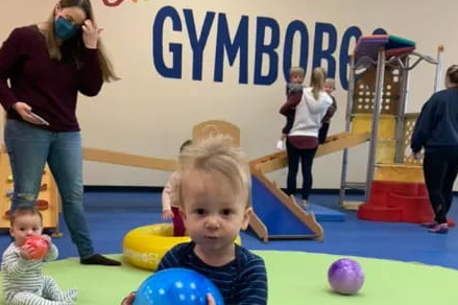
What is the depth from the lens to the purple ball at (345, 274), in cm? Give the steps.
Opposite edges: (327, 276), (364, 276)
Physical size parallel to the image plane ~ 19.1 cm
Size in the image = 364 - 327 = 37 px
Focal length ~ 510 px
Distance from the camera = focal length * physical size / size in the image = 510 * 19.1 / 37 = 263.3 cm
